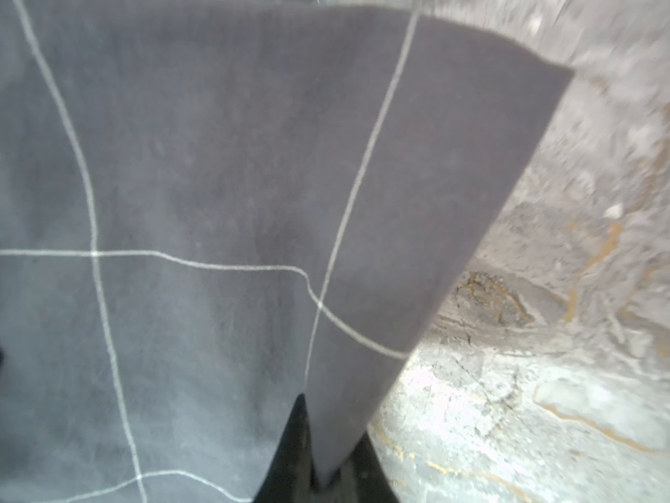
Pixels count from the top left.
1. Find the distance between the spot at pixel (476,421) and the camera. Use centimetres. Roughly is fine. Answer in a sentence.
The z-distance from the camera to the spot at pixel (476,421) is 15 centimetres.
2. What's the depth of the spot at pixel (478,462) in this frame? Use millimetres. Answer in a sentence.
In this image, the depth of the spot at pixel (478,462) is roughly 148 millimetres.
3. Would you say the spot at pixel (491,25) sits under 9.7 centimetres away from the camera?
No
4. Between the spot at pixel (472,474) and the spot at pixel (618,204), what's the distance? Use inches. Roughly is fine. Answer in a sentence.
The straight-line distance between the spot at pixel (472,474) and the spot at pixel (618,204) is 6 inches.
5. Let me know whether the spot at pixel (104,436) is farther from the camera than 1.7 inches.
Yes
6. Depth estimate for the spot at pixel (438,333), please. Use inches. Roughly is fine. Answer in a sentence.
In camera coordinates, the spot at pixel (438,333) has a depth of 6 inches.
